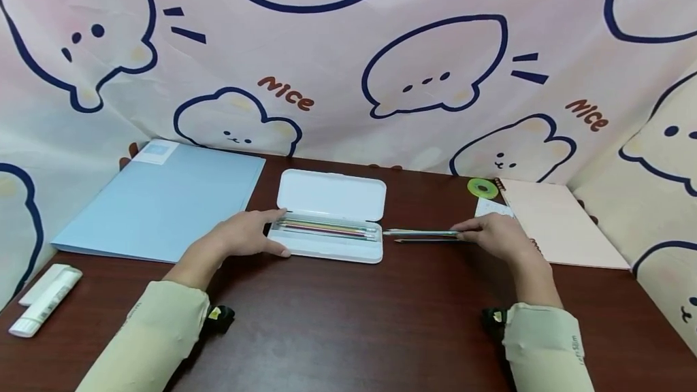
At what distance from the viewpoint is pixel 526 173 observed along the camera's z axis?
0.781m

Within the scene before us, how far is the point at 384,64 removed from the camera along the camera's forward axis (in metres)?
0.548

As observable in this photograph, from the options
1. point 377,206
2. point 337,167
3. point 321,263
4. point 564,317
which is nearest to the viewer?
point 564,317

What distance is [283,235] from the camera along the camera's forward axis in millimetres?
568

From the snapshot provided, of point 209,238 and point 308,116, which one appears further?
point 308,116

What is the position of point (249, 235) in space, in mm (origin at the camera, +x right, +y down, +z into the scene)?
(-146, 65, 480)

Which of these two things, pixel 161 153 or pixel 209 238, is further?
pixel 161 153

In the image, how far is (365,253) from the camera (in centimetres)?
56.8

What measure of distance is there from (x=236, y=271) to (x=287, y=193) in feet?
0.581

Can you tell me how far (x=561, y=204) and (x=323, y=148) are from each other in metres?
0.603

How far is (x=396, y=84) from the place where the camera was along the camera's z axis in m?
0.597

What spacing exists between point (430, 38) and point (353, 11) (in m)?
0.153

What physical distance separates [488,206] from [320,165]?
0.393 m

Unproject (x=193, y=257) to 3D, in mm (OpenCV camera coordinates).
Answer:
(-198, 88, 417)

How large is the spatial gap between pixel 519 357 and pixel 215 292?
0.423 meters

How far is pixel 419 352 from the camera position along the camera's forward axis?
46.3 centimetres

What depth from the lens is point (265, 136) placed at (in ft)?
2.211

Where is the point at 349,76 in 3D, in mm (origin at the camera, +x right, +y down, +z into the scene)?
(1, -227, 547)

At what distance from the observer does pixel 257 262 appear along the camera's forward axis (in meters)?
0.542

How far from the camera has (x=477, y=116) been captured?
683 millimetres

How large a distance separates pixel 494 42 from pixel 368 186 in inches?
14.42

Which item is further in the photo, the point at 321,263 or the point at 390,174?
the point at 390,174

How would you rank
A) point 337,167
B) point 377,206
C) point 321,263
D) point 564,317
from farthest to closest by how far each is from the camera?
point 337,167 → point 377,206 → point 321,263 → point 564,317
